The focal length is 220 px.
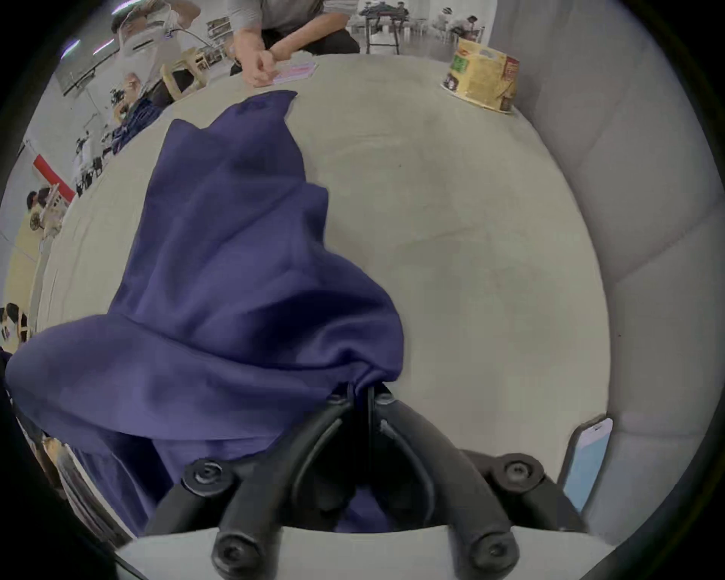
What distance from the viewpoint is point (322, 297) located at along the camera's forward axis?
0.124 meters

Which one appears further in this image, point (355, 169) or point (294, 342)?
point (355, 169)

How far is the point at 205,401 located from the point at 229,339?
49mm

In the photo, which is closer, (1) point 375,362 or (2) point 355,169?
(1) point 375,362

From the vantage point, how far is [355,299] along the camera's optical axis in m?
0.124

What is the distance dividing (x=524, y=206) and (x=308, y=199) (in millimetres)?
195

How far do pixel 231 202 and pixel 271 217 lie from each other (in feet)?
0.157

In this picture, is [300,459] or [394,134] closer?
[300,459]

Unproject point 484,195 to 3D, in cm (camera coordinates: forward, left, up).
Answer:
(15.7, -10.6, 8.2)

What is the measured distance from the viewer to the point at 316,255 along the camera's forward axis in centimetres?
13.2

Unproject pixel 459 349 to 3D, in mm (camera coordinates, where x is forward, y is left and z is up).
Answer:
(120, -59, -36)

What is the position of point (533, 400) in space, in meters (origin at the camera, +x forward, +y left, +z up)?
(0.106, -0.120, -0.078)

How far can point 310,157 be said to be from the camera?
17.0cm

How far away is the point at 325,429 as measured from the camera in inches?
2.64

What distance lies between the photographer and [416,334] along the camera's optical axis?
0.123m

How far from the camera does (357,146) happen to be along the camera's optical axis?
0.175 m

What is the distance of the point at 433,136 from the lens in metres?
0.183

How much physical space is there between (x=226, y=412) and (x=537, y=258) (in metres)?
0.257

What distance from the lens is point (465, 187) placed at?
0.522 feet

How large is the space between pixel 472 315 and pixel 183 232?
0.237m

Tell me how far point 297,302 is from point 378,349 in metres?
0.055

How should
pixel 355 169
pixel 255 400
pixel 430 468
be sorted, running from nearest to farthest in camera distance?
1. pixel 430 468
2. pixel 255 400
3. pixel 355 169

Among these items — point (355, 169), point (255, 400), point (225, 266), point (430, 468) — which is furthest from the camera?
point (355, 169)
